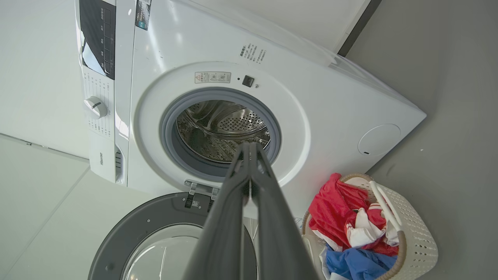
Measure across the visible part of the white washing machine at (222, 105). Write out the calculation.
Physical size ≈ 83.1 cm
Opposite edges: (82, 85), (408, 132)
Size in the image = √((408 − 82)² + (132 − 85)²) = 329 px
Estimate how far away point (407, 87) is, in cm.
57.8
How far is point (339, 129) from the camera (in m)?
0.491
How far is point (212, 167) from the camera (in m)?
0.670
